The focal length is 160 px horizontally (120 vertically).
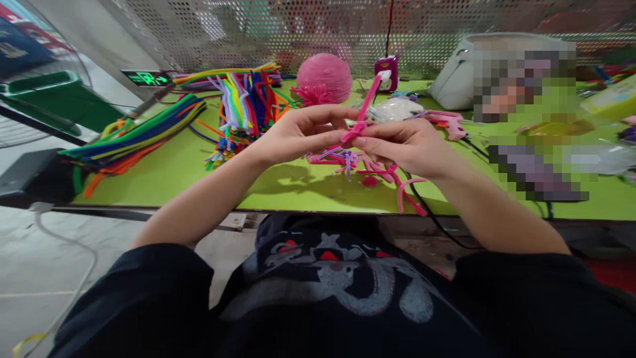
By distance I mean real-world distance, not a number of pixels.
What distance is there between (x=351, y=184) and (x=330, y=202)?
0.06m

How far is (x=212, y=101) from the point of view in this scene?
45.5 cm

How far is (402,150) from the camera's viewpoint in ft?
0.52

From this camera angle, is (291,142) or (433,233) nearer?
(291,142)

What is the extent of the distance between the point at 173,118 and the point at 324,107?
40.2 centimetres

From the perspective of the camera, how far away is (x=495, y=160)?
1.002ft

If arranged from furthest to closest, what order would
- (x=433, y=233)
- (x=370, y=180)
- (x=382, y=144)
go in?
(x=433, y=233)
(x=370, y=180)
(x=382, y=144)

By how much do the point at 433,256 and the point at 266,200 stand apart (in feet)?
3.91

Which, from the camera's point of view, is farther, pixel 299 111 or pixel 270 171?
pixel 270 171

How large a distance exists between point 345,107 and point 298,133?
0.06 m

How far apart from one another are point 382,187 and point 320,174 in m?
0.11

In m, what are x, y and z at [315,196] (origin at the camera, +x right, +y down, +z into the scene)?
(-0.009, 0.037, 0.263)

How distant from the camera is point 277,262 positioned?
8.44 inches

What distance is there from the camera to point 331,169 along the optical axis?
299 mm

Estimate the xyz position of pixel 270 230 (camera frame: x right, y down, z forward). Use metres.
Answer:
(-0.133, 0.172, 0.404)

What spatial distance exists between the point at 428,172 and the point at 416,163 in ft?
0.06

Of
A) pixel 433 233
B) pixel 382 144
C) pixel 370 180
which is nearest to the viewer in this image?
pixel 382 144

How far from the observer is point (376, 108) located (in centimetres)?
40.1

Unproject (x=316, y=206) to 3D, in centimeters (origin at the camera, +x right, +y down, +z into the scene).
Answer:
(-0.7, 5.7, 25.4)

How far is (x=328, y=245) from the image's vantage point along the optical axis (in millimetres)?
287

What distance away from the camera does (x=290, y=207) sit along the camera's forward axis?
0.25m

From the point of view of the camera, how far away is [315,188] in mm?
273

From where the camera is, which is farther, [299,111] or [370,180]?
[370,180]
